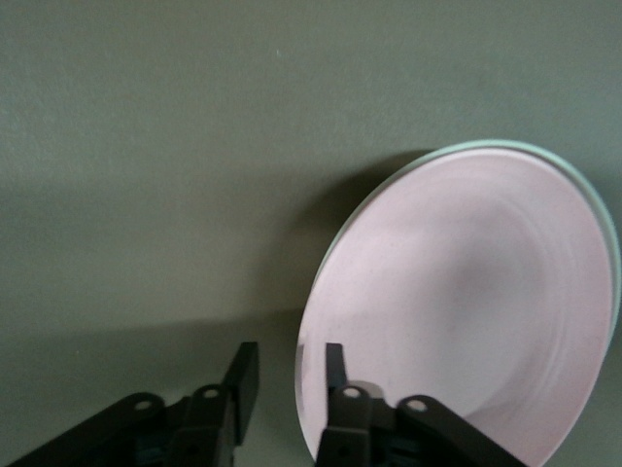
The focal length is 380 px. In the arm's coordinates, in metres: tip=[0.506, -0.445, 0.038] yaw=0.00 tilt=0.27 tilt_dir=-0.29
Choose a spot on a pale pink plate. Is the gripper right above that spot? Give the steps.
Pale pink plate: pixel (465, 291)
Where the gripper would land: (290, 380)
Error right in the picture ~ 0.102 m
Error up in the picture ~ 0.024 m
Picture right, in the arm's axes = (cos(yaw), sin(yaw)) = (cos(0.00), sin(0.00)) = (1.000, 0.000)
Picture up, in the arm's axes = (-sin(yaw), cos(yaw)) = (0.000, 1.000)
Move = error right * picture right + error up * picture up = 0.102 * (1.000, 0.000) + 0.024 * (0.000, 1.000) = (0.102, 0.024) m
Target = tip + move = (0.506, -0.445) + (0.102, 0.024) = (0.608, -0.421) m
Distance to move = sqrt(0.102**2 + 0.024**2) = 0.105 m
Lined up (within 0.02 m)? 0.105 >= 0.02, so no
